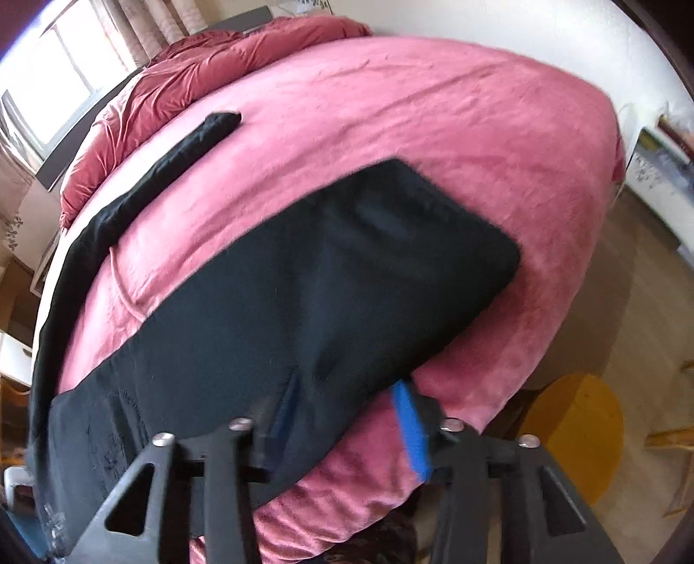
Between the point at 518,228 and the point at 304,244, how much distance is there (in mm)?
166

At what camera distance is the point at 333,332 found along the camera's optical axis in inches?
5.92

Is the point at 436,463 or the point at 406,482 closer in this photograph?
the point at 436,463

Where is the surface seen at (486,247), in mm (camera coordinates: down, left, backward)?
(-34, -89, -151)

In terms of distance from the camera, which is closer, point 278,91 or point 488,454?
point 488,454

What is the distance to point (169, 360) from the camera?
171mm

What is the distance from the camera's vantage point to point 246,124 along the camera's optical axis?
359 mm

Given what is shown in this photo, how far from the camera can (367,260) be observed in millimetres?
167

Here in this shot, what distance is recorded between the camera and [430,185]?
189 millimetres

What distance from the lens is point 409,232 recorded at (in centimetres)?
17.0

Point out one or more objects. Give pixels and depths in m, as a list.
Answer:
- pink bed (434, 130): 0.244 m

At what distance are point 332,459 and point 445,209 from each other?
7.08 inches

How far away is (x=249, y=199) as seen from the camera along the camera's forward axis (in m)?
0.244

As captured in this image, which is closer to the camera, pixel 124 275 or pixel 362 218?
pixel 362 218

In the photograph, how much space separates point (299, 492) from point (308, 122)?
0.402 m

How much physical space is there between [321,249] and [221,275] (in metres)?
0.083

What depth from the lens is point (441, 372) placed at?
0.464 ft

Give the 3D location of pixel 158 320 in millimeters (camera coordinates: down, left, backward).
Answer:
(17, 166, -191)
